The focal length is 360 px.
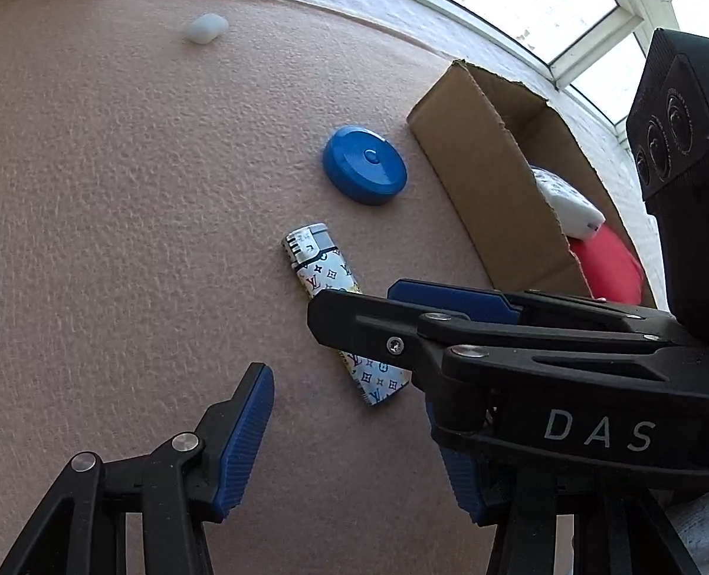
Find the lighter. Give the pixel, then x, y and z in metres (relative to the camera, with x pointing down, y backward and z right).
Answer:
(314, 266), at (-0.009, -0.152, -0.017)

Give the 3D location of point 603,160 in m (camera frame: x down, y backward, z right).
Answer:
(-0.292, -0.666, 0.585)

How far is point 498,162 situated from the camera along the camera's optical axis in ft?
0.642

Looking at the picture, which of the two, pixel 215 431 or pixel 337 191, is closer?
pixel 215 431

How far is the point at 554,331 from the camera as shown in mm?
78

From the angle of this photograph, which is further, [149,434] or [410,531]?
[410,531]

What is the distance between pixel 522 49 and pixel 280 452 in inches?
35.26

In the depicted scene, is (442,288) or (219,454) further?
(442,288)

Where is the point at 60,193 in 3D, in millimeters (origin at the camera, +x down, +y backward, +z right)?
(-39, -112, -124)

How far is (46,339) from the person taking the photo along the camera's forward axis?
9.4 centimetres

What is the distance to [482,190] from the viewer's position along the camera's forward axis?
21.2cm

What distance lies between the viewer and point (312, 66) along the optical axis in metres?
0.227

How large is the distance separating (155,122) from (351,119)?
125mm

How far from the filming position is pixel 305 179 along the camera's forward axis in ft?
0.593

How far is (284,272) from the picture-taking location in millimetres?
155

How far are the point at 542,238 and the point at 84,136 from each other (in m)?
0.245

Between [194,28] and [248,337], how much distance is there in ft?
0.659

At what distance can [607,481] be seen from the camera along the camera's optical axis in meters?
0.057
